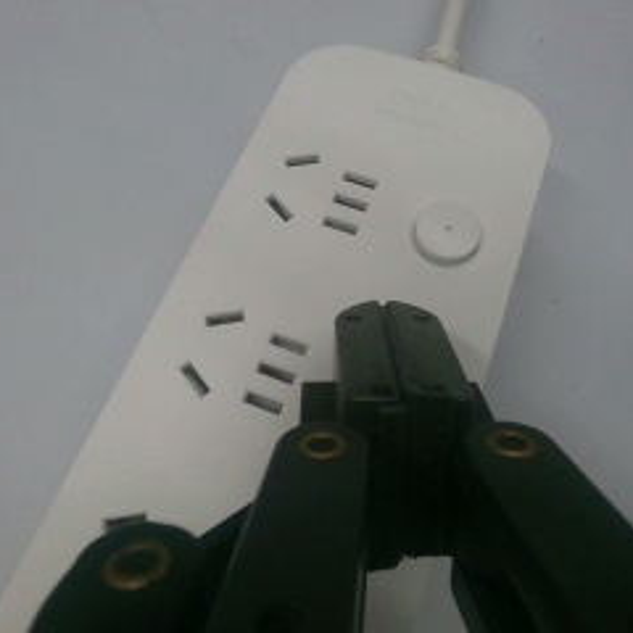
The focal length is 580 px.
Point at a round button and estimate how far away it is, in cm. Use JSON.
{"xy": [447, 228], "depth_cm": 12.3}
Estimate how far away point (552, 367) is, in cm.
14.4
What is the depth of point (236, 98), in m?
0.179
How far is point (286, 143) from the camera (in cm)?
13.3
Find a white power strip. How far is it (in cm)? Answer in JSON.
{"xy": [373, 204], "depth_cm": 12.6}
